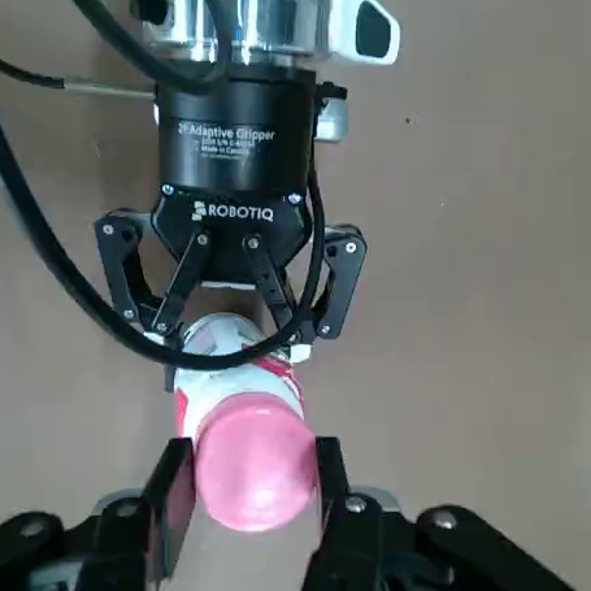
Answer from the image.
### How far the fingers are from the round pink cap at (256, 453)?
0.4 cm.

